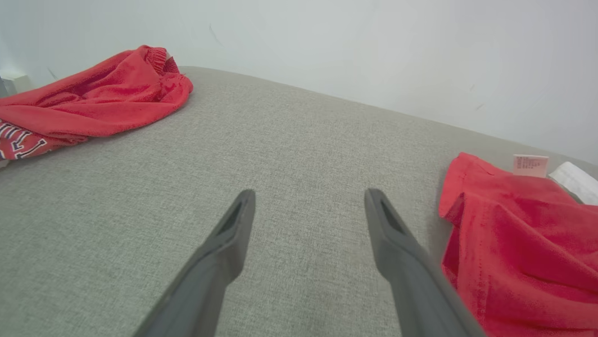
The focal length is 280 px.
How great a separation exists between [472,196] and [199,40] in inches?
24.41

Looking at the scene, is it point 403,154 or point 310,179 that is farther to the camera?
point 403,154

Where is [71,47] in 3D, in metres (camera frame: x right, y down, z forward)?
(-0.555, -0.295, 0.674)

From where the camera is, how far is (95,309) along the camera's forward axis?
0.146 m

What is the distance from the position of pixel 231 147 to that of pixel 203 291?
0.701 ft

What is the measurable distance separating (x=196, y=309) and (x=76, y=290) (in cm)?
14.5

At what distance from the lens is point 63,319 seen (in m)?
0.140

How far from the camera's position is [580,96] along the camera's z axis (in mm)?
516

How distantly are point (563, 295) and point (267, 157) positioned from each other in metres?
0.248

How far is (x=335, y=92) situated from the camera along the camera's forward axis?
0.611m

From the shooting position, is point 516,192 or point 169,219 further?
point 516,192

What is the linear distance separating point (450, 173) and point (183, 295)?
264mm

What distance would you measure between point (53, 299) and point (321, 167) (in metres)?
0.213

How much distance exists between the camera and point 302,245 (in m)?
0.192

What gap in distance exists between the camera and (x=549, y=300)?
15.0 cm

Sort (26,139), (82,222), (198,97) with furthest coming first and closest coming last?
1. (198,97)
2. (26,139)
3. (82,222)

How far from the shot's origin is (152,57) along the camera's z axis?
336 mm

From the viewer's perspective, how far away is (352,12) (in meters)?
0.533

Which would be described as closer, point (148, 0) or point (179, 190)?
point (179, 190)

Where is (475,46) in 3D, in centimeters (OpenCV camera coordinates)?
(33.6, -23.2, 51.8)

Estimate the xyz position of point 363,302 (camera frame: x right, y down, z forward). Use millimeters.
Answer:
(41, 86, 165)

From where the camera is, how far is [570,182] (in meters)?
0.289

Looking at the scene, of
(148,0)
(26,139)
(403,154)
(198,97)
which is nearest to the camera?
(26,139)
